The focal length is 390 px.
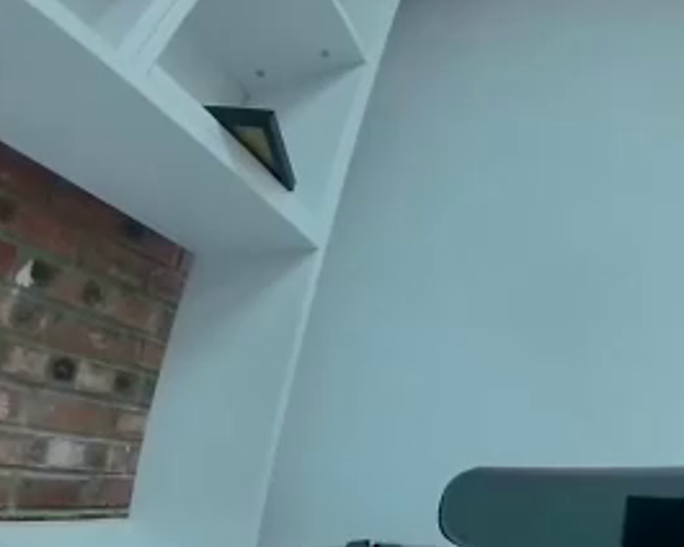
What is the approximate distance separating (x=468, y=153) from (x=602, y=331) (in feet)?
1.647

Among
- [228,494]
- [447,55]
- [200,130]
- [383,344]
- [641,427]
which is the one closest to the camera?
[200,130]

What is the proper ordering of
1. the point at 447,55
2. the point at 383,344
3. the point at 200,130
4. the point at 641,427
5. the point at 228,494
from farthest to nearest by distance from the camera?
the point at 447,55
the point at 383,344
the point at 641,427
the point at 228,494
the point at 200,130

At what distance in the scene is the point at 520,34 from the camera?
39.56 inches

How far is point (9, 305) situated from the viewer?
440 mm

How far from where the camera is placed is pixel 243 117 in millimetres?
366

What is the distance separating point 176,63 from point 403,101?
64.5 centimetres

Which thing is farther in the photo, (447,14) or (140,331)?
(447,14)

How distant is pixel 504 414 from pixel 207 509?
0.500 m

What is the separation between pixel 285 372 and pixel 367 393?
13.08 inches

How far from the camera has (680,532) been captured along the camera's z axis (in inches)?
2.13

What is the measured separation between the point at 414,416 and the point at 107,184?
61.3cm

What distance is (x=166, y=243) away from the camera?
663mm

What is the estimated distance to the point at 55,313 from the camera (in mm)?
496

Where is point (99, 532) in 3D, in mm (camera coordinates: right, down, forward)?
(-362, 354, 434)

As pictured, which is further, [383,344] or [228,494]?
[383,344]

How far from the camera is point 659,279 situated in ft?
1.917

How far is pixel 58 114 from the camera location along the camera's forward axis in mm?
335

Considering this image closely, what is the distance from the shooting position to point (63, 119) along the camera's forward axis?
0.342 metres

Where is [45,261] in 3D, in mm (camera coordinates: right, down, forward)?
(-414, -33, 487)

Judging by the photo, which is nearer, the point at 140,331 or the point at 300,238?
the point at 300,238

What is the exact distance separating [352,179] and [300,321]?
62.2cm

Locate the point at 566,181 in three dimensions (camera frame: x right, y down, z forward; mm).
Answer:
(458, -207, 750)
